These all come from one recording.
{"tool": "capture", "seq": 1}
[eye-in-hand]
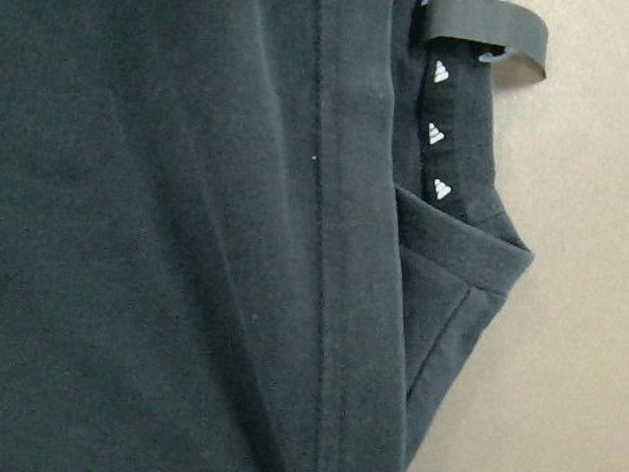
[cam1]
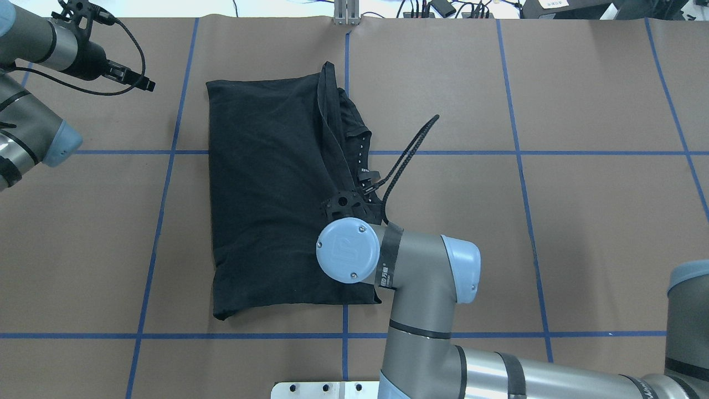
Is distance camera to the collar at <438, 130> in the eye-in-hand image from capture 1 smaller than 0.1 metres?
nope
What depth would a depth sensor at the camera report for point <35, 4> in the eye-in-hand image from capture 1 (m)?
0.180 metres
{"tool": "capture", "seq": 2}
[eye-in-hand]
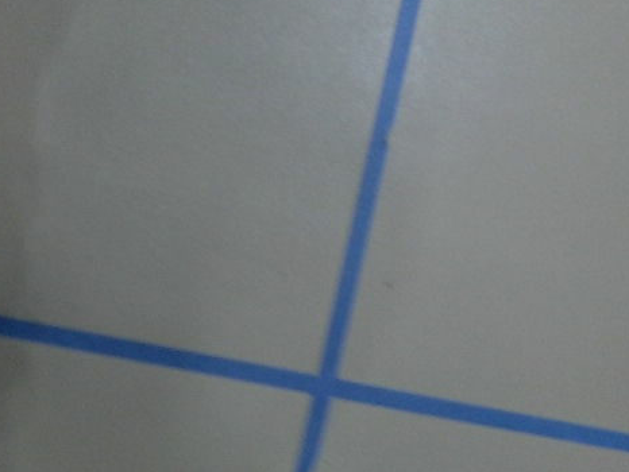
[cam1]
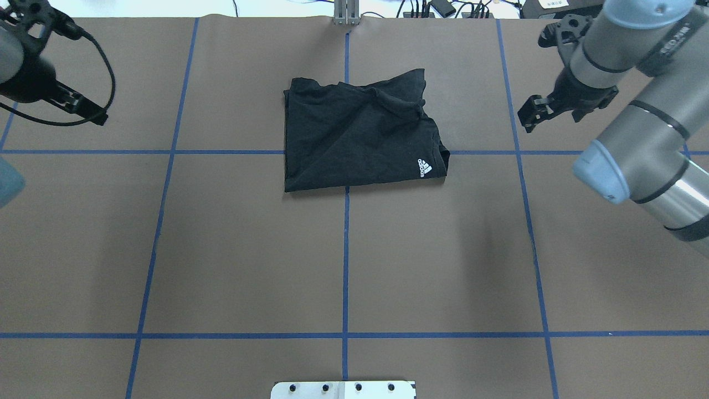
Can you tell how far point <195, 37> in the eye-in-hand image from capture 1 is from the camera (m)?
0.178 metres
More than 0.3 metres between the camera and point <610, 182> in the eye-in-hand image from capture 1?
nope
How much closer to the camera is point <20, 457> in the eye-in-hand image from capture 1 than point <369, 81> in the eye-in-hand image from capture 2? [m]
0.164 metres
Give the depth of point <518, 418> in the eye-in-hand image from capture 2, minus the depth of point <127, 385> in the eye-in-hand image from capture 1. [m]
0.155 metres
